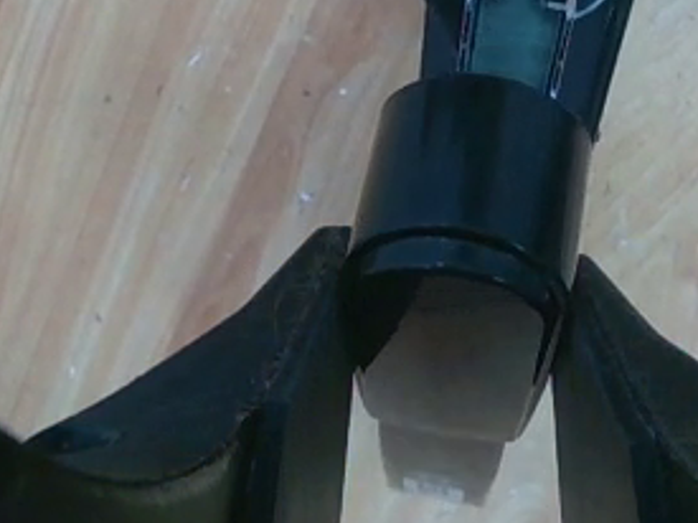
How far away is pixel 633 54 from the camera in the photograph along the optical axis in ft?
0.753

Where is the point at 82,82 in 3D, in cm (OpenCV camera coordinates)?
(-7.1, -4.8, 27.0)

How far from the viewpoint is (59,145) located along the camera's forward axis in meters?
0.276

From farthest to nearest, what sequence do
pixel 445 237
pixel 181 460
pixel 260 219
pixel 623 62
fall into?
pixel 260 219 > pixel 623 62 > pixel 445 237 > pixel 181 460

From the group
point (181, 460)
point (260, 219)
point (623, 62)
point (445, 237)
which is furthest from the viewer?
point (260, 219)

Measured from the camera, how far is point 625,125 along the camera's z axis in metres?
0.234

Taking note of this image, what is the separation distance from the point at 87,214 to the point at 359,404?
9.0 centimetres

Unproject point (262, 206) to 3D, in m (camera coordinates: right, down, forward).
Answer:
(-0.022, -0.015, 0.264)

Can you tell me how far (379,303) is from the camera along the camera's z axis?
0.380 feet

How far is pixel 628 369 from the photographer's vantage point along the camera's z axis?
0.310 feet

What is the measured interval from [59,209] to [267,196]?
60mm

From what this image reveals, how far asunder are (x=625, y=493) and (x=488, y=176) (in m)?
0.043

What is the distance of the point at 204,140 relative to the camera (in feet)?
0.866

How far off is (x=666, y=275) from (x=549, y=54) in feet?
0.360

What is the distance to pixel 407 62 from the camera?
0.245 m

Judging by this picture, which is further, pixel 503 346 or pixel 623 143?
pixel 623 143

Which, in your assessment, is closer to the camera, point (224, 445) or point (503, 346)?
point (224, 445)

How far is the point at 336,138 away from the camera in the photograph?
25.4 centimetres

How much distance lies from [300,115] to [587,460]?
168mm

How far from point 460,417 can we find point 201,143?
15.3cm

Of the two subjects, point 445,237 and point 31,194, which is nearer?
point 445,237

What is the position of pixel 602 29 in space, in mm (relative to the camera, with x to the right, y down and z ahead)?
(40, -36, 150)

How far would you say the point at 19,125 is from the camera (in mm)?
277
